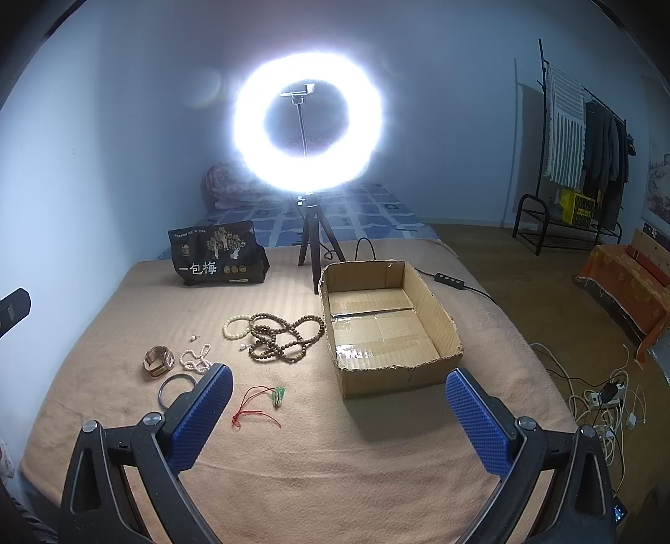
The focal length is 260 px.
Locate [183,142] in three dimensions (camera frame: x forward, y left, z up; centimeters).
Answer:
(87.1, 69.5, 67.2)

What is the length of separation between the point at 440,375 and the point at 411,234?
0.597 m

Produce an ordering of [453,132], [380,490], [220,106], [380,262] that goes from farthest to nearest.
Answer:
[453,132], [220,106], [380,262], [380,490]

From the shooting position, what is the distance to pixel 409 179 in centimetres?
170.3

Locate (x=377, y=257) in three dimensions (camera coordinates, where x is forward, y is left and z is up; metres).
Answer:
(0.661, -0.105, 0.088)

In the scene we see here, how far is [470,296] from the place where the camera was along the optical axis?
0.500m

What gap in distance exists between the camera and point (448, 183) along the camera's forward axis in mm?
1715

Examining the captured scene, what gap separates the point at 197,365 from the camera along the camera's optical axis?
361 millimetres

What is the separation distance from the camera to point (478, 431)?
73mm

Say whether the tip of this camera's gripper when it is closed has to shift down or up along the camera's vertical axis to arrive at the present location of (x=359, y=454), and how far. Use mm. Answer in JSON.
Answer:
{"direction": "down", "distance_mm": 150}

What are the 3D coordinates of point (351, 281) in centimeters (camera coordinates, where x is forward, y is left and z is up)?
(51.1, -2.8, 1.9)

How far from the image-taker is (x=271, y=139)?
0.427m

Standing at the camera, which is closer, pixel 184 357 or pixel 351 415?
pixel 351 415

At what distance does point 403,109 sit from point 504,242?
120.5 cm

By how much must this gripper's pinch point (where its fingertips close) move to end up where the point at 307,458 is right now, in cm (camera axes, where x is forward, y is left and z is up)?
(11.9, 3.4, -15.5)

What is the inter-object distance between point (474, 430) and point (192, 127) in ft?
4.640

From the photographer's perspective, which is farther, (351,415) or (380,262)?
(380,262)

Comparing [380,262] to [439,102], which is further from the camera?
[439,102]

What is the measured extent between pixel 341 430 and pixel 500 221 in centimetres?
226.1

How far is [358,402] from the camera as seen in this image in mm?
314

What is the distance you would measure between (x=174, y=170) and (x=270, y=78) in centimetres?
77.6

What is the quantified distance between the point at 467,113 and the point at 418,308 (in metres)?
1.815

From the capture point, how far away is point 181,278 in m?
0.600

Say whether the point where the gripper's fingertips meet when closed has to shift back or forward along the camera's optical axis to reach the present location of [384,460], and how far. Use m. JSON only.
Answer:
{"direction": "forward", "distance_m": 0.114}

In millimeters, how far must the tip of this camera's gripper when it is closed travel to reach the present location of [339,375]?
177

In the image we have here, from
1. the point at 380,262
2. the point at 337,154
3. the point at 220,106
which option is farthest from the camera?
the point at 220,106

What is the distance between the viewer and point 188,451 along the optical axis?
63mm
